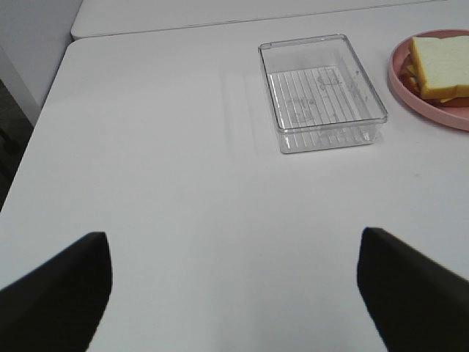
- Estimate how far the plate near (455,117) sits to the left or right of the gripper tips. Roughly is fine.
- 0.28 m right
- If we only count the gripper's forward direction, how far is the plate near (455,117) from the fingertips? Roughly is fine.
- 0.34 m
